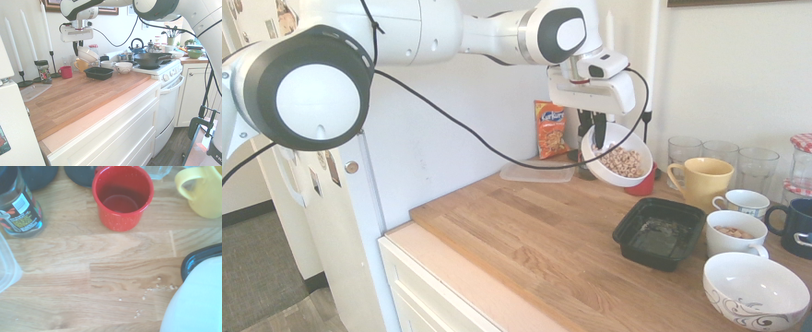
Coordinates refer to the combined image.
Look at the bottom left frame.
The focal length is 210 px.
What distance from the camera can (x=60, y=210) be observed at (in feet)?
1.208

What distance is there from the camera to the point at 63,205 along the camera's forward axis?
1.218 feet

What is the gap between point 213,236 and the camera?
14.25 inches

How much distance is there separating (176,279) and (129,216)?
0.130 metres

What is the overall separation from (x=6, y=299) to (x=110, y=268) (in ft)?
0.541

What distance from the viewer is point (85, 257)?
13.54 inches

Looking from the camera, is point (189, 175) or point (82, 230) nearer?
point (189, 175)

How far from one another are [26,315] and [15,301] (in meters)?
0.028

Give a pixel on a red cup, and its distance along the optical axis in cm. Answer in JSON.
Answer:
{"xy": [122, 198], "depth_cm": 37.4}

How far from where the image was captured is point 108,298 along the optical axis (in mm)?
325

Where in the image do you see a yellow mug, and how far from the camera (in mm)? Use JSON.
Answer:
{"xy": [204, 190], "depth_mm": 309}

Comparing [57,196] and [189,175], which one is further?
[57,196]

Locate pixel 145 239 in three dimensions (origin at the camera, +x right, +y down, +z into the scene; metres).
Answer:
(0.057, -0.013, 0.356)

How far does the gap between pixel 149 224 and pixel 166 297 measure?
0.125 m

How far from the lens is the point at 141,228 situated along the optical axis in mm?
362

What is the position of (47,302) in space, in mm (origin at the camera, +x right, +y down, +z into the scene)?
(-98, 83, 321)

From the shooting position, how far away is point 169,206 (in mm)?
376

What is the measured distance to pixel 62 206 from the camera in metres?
0.370
